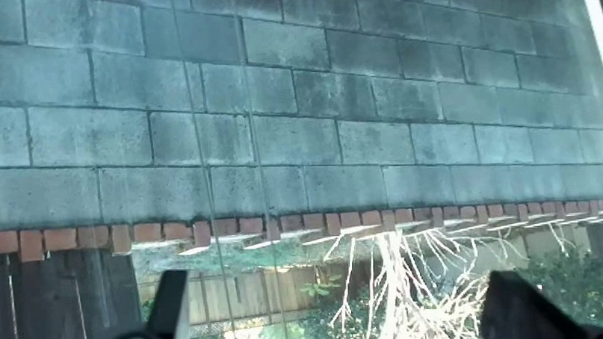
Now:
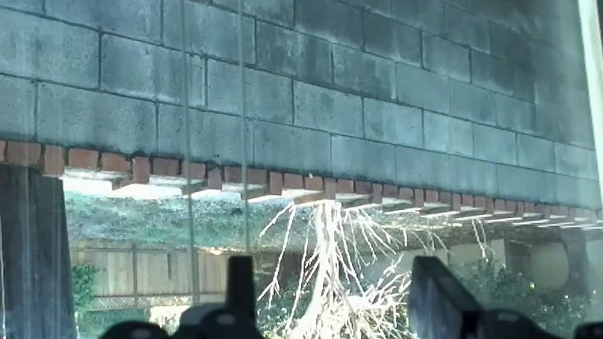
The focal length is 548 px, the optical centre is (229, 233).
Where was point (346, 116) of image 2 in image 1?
[395, 145]
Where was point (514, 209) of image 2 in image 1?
[587, 209]
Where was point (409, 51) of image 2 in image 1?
[451, 69]
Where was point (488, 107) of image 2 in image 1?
[543, 109]
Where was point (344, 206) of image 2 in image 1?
[405, 232]
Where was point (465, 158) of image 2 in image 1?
[526, 165]
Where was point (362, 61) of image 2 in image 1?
[403, 89]
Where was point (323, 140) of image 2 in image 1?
[374, 174]
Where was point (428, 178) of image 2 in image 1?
[489, 193]
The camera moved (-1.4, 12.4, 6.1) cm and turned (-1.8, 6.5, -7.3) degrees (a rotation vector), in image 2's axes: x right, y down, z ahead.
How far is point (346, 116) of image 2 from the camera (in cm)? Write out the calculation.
Same point in image 1: (395, 145)
Lens distortion: small
With the camera's turn undone = (395, 145) rotated by (1.8, -6.5, 7.3) degrees = (340, 147)
Disparity in y = 147 - 116 = 31 px
Pixels from centre = 147 - 233 = -86 px
Depth = (focal length * move down - pixels from centre * move ahead) / disparity = (548 * 12.4 - (-86) * 6.1) / 31 = (6795.2 - (-524.6)) / 31 = 7319.8 / 31 = 236.1 cm
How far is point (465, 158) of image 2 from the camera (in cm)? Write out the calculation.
Same point in image 1: (526, 165)
Lens distortion: small
With the camera's turn undone = (526, 165) rotated by (1.8, -6.5, 7.3) degrees = (458, 184)
Disparity in y = 184 - 158 = 26 px
Pixels from centre = 184 - 233 = -49 px
Depth = (focal length * move down - pixels from centre * move ahead) / disparity = (548 * 12.4 - (-49) * 6.1) / 26 = (6795.2 - (-298.9)) / 26 = 7094.1 / 26 = 272.9 cm
